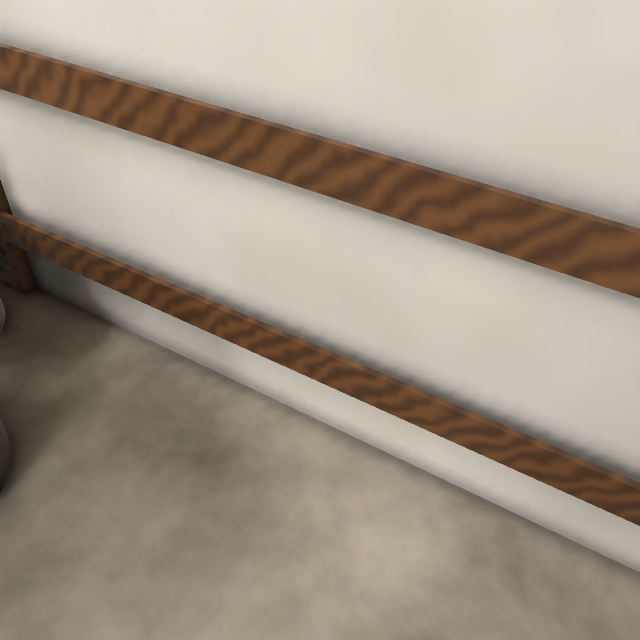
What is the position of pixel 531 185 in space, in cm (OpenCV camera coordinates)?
(23.5, -14.9, 59.7)

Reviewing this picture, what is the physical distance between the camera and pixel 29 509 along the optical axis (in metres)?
0.870

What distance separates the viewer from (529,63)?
53.0cm

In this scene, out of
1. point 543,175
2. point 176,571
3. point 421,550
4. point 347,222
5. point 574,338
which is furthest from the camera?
point 421,550

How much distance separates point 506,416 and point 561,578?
0.285 meters

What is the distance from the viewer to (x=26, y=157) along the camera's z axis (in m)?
1.006

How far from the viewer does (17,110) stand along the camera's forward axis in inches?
37.03

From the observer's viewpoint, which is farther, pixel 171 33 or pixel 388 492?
pixel 388 492

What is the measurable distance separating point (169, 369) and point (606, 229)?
85.0 cm

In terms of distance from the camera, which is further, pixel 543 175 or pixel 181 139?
pixel 181 139

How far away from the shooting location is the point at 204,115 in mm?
711

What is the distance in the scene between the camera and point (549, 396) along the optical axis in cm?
75.1

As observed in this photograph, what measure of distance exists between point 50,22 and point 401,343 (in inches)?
27.79

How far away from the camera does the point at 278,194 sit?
773mm

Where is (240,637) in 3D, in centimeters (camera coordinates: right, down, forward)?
(-11.2, 44.6, 75.4)

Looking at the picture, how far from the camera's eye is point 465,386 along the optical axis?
2.672 ft

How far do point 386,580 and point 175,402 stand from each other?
0.507 metres

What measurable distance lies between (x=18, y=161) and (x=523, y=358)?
0.969 metres

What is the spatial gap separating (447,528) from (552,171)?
602 millimetres

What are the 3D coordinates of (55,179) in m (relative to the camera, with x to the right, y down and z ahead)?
(-0.494, -0.262, 1.003)

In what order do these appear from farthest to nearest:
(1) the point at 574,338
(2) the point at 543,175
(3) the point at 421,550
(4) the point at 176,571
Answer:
(3) the point at 421,550
(4) the point at 176,571
(1) the point at 574,338
(2) the point at 543,175

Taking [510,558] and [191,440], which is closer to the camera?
[510,558]

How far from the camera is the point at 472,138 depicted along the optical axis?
1.961 ft
